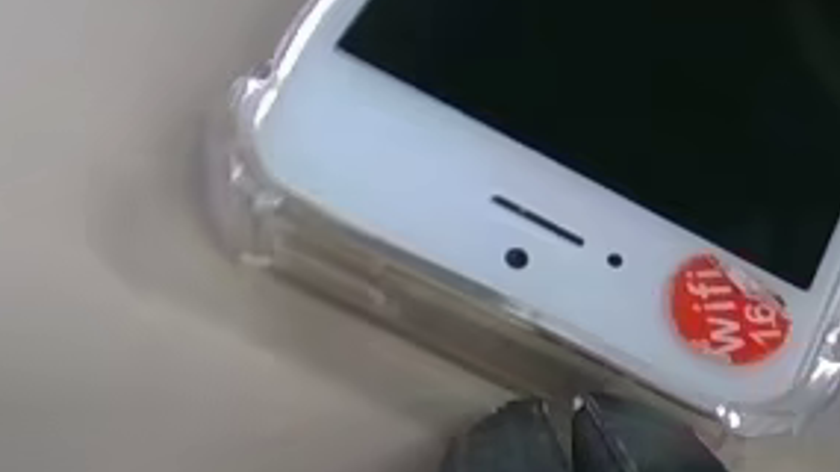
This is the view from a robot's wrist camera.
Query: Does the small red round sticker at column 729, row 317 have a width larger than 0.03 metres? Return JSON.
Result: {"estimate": false}
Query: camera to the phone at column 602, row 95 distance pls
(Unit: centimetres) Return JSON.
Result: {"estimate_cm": 11.2}
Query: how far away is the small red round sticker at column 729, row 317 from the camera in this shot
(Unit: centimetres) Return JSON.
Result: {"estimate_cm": 10.5}
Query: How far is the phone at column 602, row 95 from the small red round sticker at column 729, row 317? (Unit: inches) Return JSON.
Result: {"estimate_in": 1.0}
